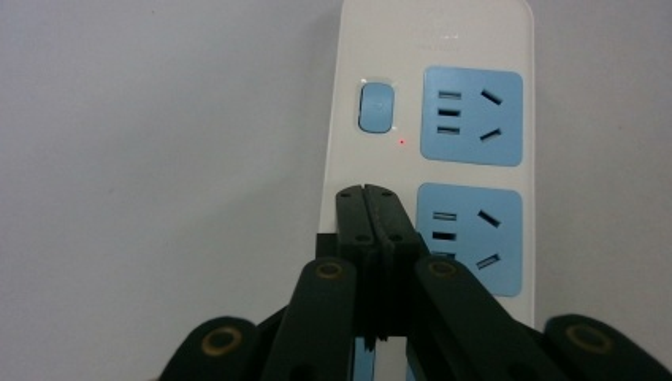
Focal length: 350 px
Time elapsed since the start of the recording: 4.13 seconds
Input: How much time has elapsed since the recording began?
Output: The elapsed time since the recording began is 4.13 seconds.
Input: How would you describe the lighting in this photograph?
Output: Rather dim and soft
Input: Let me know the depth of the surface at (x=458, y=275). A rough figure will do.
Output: 7 centimeters
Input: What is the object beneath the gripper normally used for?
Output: Supplying electricity to several devices
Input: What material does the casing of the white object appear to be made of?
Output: Hard plastic
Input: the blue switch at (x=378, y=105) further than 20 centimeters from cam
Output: No
